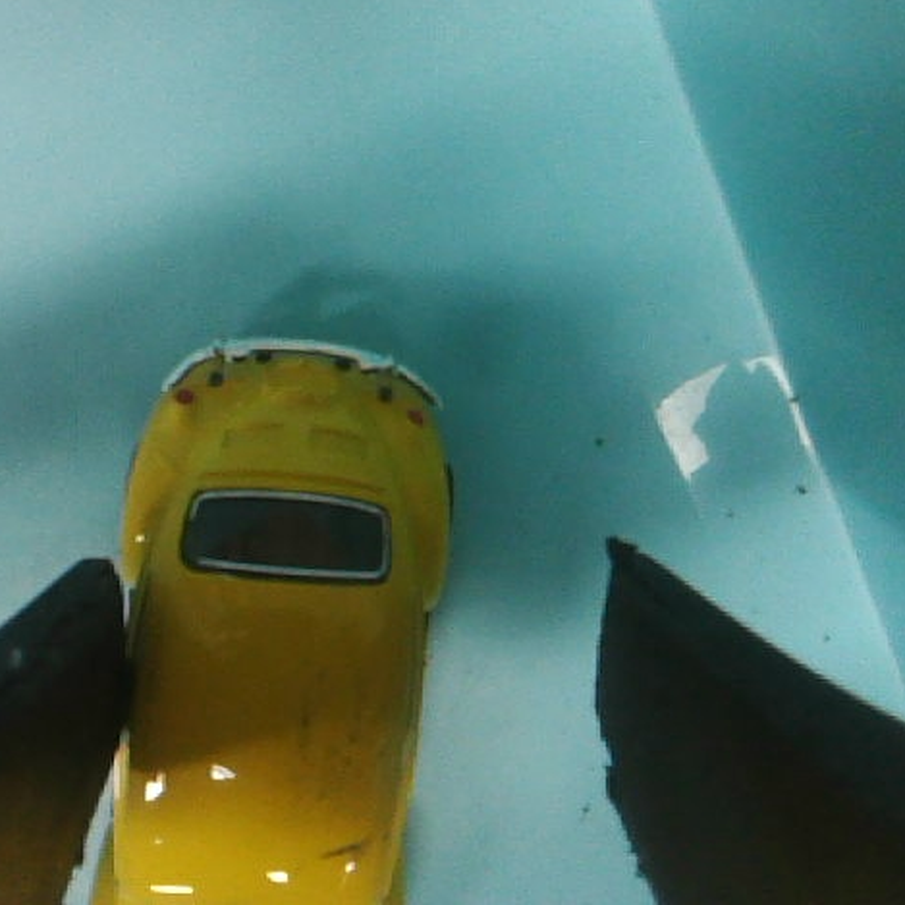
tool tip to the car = 20 millimetres
